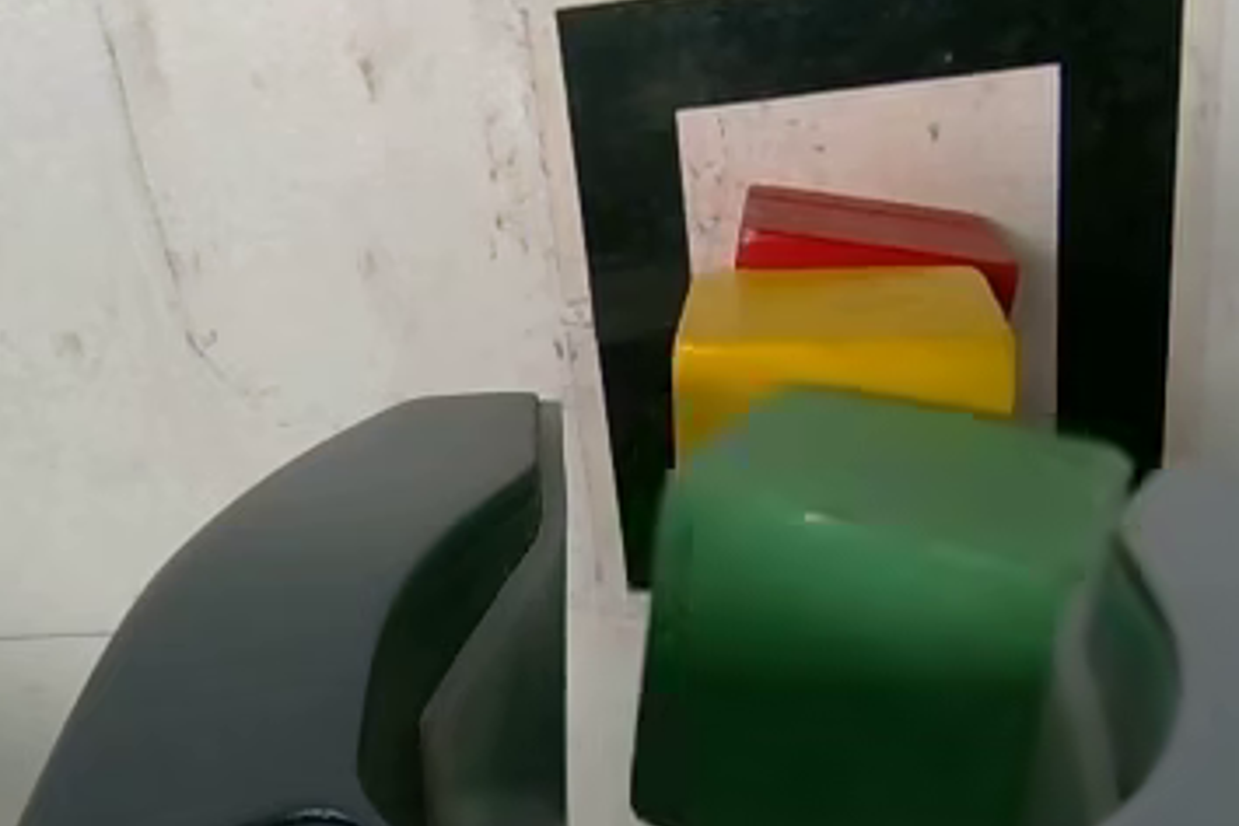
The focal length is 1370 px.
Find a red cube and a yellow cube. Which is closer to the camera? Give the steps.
Red cube: at (792, 229), depth: about 19.9 cm
Yellow cube: at (918, 334), depth: about 16.7 cm
Compare the depths: 16.7 < 19.9
Closer: yellow cube
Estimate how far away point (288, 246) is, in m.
0.24
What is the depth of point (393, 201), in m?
0.24
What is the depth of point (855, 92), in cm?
21.4
